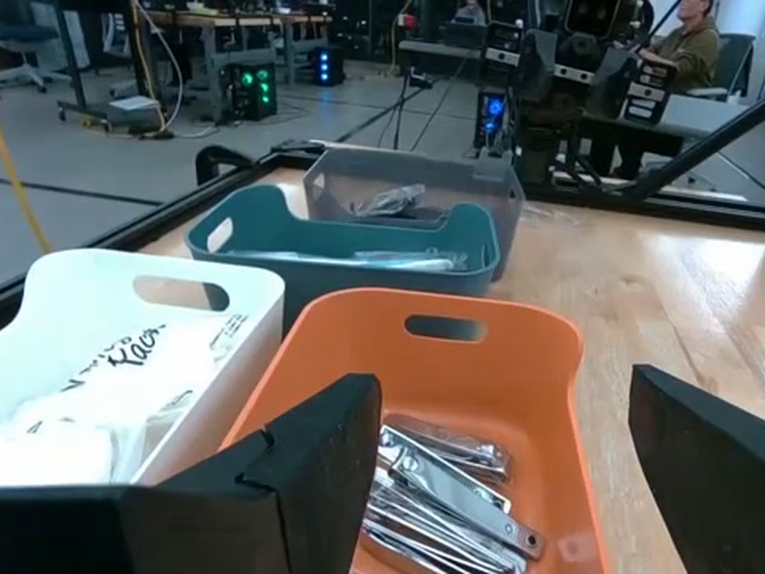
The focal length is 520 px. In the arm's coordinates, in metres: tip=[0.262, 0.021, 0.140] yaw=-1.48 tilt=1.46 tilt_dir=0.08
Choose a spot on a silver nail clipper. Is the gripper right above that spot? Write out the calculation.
Silver nail clipper: at (477, 455)
Spot straight below the gripper: below the image
Error right in the image ~ 0.014 m
Error up in the image ~ 0.127 m
Image right, in the arm's axes = (cos(yaw), sin(yaw)) = (cos(-1.48), sin(-1.48)) = (0.091, -0.996)
Image up, in the arm's axes = (-sin(yaw), cos(yaw)) = (0.996, 0.091)
Move = error right * image right + error up * image up = 0.014 * (0.091, -0.996) + 0.127 * (0.996, 0.091) = (0.128, -0.002) m
Target = tip + move = (0.262, 0.021) + (0.128, -0.002) = (0.390, 0.019) m
Length of the move = sqrt(0.128**2 + (-0.002)**2) = 0.128 m
Lined up (within 0.02 m)? 0.128 >= 0.02, so no
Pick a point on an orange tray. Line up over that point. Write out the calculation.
Orange tray: at (488, 388)
Spot straight below the gripper: below the image
Error right in the image ~ 0.018 m
Error up in the image ~ 0.159 m
Image right, in the arm's axes = (cos(yaw), sin(yaw)) = (cos(-1.48), sin(-1.48)) = (0.091, -0.996)
Image up, in the arm's axes = (-sin(yaw), cos(yaw)) = (0.996, 0.091)
Move = error right * image right + error up * image up = 0.018 * (0.091, -0.996) + 0.159 * (0.996, 0.091) = (0.160, -0.003) m
Target = tip + move = (0.262, 0.021) + (0.160, -0.003) = (0.422, 0.018) m
Length of the move = sqrt(0.160**2 + (-0.003)**2) = 0.160 m
Lined up to begin with (within 0.02 m)? 0.160 >= 0.02, so no
